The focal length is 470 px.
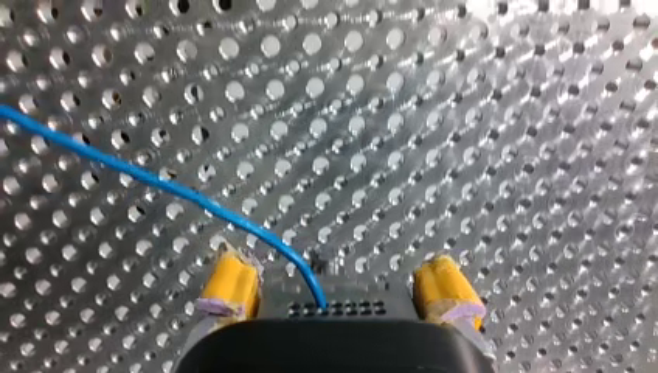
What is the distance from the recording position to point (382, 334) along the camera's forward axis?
3.41 inches

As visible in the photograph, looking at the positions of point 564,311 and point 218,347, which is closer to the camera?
point 218,347

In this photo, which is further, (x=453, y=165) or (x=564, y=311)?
(x=564, y=311)

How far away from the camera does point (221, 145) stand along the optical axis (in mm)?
240

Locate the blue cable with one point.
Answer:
(157, 182)

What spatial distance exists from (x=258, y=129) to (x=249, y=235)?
0.195ft

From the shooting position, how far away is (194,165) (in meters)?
0.244

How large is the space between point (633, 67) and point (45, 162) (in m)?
0.302

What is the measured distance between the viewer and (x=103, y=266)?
0.261 metres

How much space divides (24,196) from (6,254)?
37 millimetres

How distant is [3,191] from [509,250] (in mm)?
276

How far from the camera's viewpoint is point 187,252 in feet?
0.853

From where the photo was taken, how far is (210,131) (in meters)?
0.238

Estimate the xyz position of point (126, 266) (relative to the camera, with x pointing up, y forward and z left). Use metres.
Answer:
(-0.037, 0.263, 0.115)

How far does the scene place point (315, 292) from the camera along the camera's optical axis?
4.40 inches

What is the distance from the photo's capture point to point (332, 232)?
0.851 feet

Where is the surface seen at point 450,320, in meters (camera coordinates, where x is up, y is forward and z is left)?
(-0.028, 0.107, -0.027)

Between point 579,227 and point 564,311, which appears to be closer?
point 579,227
